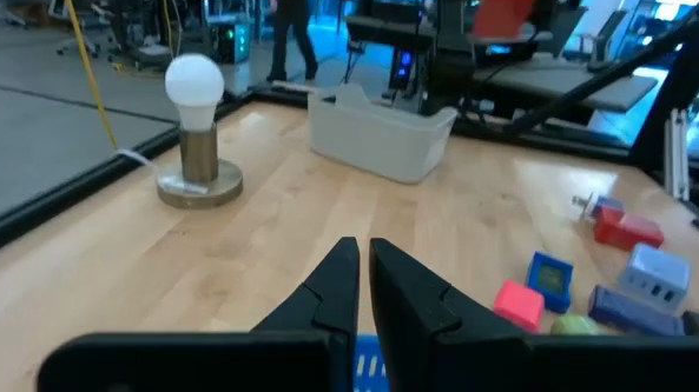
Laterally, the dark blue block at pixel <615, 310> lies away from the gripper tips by two hundred twenty-nine millimetres right.
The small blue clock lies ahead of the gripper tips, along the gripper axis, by two hundred fourteen millimetres.
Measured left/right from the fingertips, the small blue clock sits two hundred two millimetres right.
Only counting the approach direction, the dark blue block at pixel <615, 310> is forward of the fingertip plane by one hundred sixty-three millimetres.
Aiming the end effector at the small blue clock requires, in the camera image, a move down.
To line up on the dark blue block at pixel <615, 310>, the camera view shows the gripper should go down.
